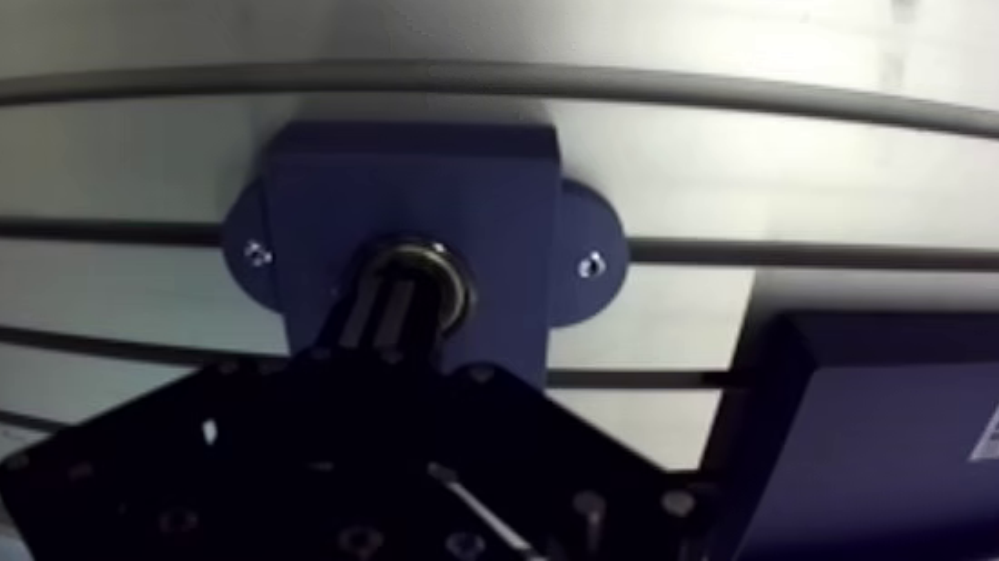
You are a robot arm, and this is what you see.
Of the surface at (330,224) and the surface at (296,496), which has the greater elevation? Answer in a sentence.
The one that's higher is the surface at (296,496).

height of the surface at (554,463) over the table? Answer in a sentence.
The surface at (554,463) is 10.1 centimeters above the table.

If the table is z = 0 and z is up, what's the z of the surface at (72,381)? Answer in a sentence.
Measured up from the table, the surface at (72,381) is at 0.0 centimeters.

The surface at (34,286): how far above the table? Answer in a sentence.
Relative to the table, the height of the surface at (34,286) is 0.0 centimeters.

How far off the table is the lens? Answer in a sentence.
The camera is 17.8 centimeters above the table.

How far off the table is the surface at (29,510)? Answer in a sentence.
Relative to the table, the height of the surface at (29,510) is 12.2 centimeters.

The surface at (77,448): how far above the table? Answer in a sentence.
Measured up from the table, the surface at (77,448) is at 10.7 centimeters.

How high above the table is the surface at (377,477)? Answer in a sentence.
The surface at (377,477) is 11.0 centimeters above the table.

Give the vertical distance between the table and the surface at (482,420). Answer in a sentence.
Relative to the table, the height of the surface at (482,420) is 8.9 centimeters.

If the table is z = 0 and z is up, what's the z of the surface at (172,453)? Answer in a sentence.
Measured up from the table, the surface at (172,453) is at 9.9 centimeters.

